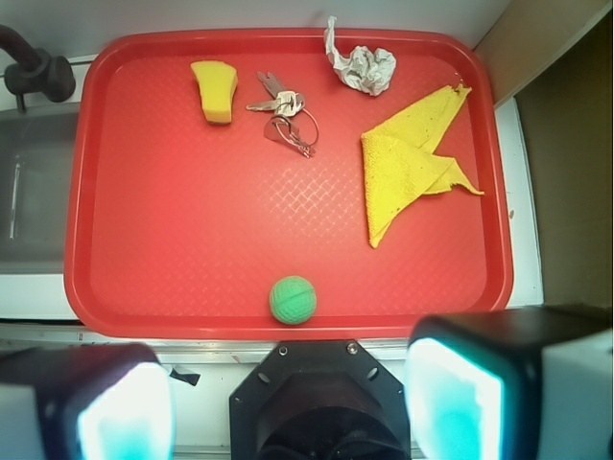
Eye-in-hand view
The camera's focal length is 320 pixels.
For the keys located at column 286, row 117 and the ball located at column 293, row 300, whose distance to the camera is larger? The keys
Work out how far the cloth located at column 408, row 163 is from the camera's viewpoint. 30.0cm
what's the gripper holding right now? it isn't holding anything.
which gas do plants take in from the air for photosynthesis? plants take in carbon dioxide.
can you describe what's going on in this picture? a red tray sits on a light surface with a few small things spread out on it, including a bunch of keys, a yellow cloth, a crumpled bit of paper, a yellow block and a green ball. part of a grey sink and a dark tap show at the left, and the gripper is at the bottom of the view.
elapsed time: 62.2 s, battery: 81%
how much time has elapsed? 62.2 seconds have elapsed.
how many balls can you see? there's just one ball.
